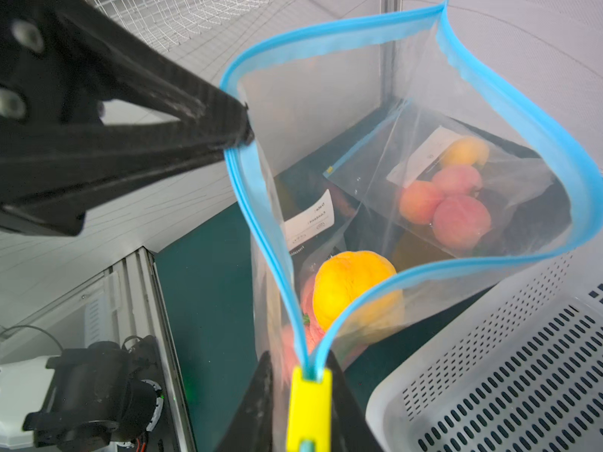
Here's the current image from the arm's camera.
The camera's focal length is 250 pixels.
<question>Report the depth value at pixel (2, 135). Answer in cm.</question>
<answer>6.2 cm</answer>
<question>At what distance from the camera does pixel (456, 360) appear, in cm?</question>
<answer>26.9 cm</answer>
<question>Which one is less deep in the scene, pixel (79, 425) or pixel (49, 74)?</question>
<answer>pixel (49, 74)</answer>
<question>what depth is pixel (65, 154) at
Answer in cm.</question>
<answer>6.6 cm</answer>
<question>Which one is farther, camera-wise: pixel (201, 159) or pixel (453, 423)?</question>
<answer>pixel (453, 423)</answer>
